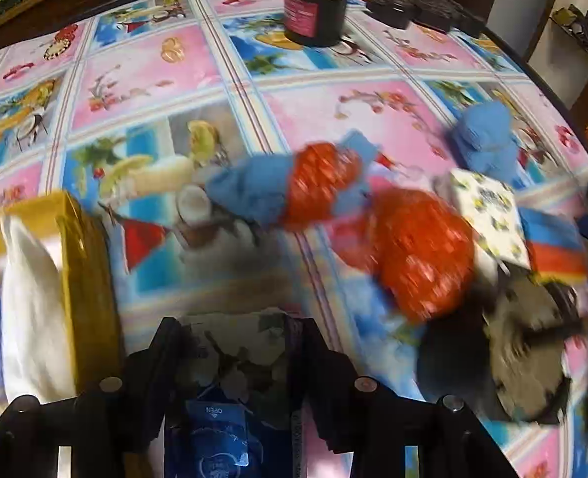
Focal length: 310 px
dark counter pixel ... no dark counter visible
camera-to-point at (245, 394) distance ... 8.7cm
pixel of the yellow box ... (89, 264)
